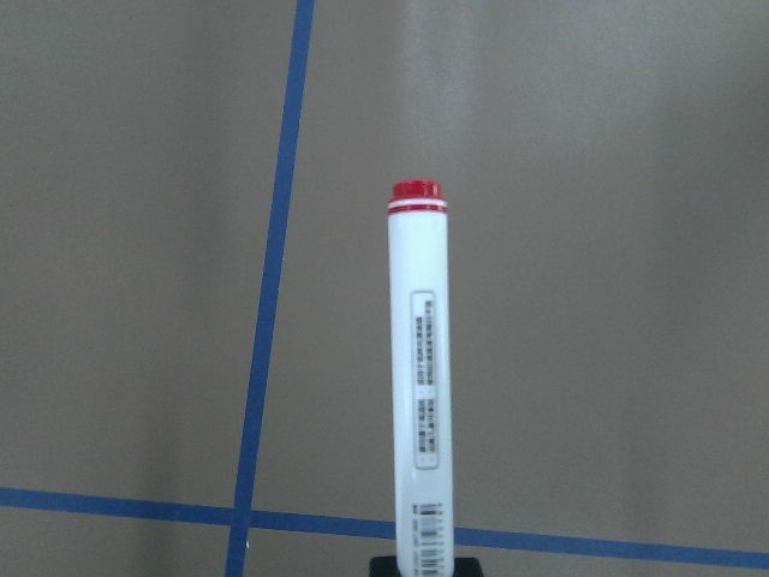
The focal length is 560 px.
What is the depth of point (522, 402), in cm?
33.3
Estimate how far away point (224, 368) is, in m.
0.317
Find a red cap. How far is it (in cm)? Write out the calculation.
Location: (412, 195)
Endpoints: (393, 196), (441, 195)
Size in the image = √((441 − 393)² + (196 − 195)²) = 48 px
Physical size ≈ 1.2 cm
Distance from the camera = focal length × physical size / size in the image = 560 × 1.2 / 48 = 14.0 cm
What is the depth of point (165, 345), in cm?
31.4
